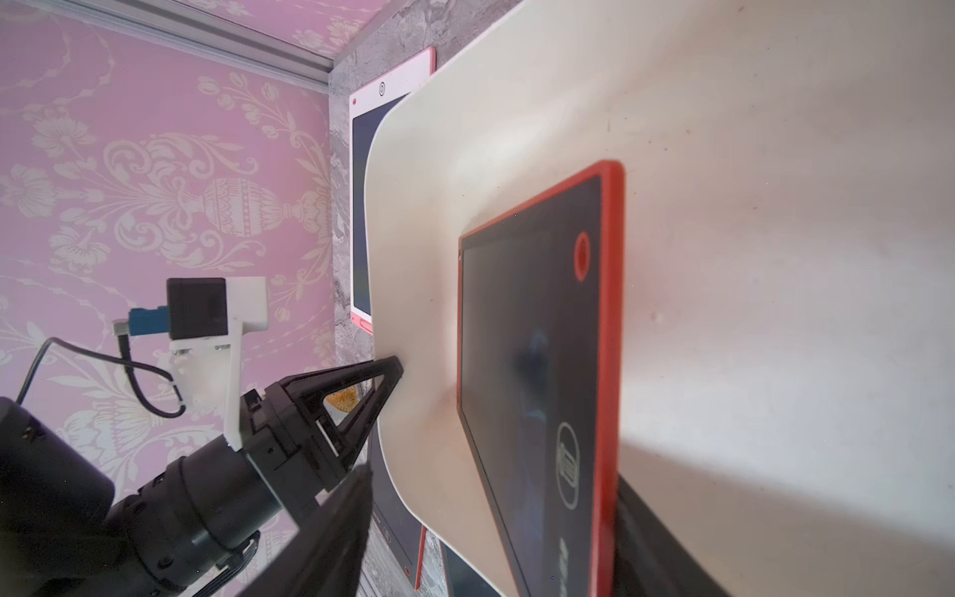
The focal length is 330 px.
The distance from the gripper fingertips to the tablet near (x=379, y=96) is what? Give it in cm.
roughly 41.4 centimeters
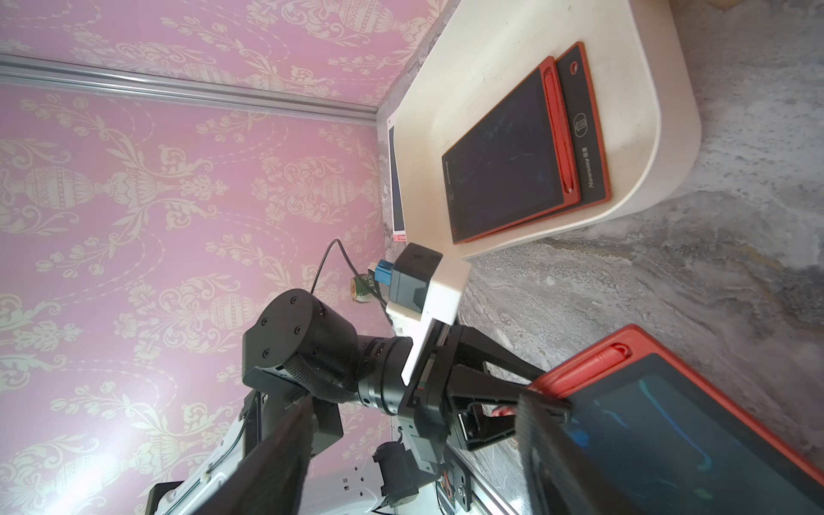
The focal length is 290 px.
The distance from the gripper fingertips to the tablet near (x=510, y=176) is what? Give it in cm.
roughly 31.5 centimeters
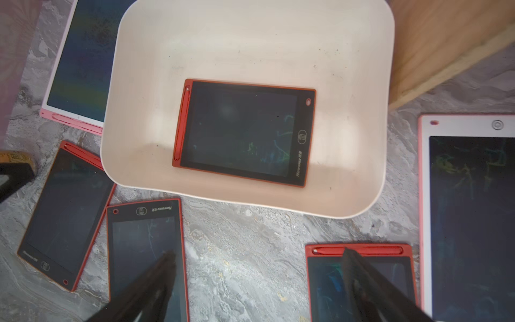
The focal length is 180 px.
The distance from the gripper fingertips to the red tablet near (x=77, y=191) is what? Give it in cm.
roughly 41.4 centimeters
